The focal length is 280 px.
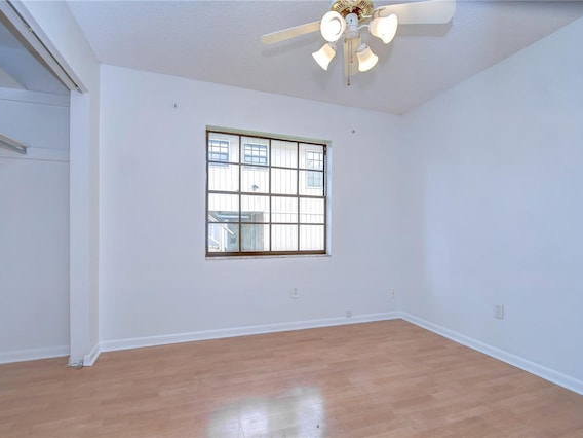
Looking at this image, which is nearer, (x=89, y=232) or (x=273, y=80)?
(x=89, y=232)

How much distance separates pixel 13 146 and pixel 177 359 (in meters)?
2.29

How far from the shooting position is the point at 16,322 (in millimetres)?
2560

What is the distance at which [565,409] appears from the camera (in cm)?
188

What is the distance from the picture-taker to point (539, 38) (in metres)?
2.34

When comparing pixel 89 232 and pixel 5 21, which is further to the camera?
pixel 89 232

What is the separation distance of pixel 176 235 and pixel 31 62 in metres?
1.82

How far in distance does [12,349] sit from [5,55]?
245cm

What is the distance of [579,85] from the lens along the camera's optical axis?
2120 millimetres

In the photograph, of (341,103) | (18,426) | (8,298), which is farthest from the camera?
(341,103)

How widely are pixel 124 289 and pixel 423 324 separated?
3403 millimetres

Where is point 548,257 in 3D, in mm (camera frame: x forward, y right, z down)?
(2294, 2111, 316)

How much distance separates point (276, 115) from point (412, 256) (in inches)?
98.2

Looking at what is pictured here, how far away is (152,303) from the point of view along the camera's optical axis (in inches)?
114

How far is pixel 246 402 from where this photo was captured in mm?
1947

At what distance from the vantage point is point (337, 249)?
3607 millimetres

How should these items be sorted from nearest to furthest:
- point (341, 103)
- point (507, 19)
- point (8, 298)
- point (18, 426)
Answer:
1. point (18, 426)
2. point (507, 19)
3. point (8, 298)
4. point (341, 103)

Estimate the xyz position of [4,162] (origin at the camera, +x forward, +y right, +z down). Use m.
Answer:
(2.52, -2.51, -0.49)

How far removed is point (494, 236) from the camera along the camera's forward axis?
2.72 m

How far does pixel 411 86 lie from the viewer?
3.17m

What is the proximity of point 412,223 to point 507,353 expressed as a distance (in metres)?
1.70

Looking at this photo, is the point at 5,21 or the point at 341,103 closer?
the point at 5,21

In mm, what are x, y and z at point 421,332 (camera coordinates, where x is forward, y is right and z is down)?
(3299, 1525, 1328)
